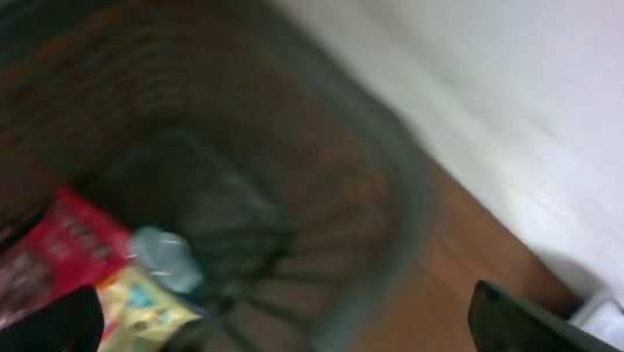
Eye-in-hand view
| lateral correction for the yellow packet at (143, 308) | 14.6 cm left |
| lateral correction for the red packet at (39, 256) | 24.8 cm left |
| lateral correction for the basket at (381, 182) | 12.7 cm right |
| fingers-to-yellow packet at (143, 308) vertical offset, gripper frame | 21.8 cm down |
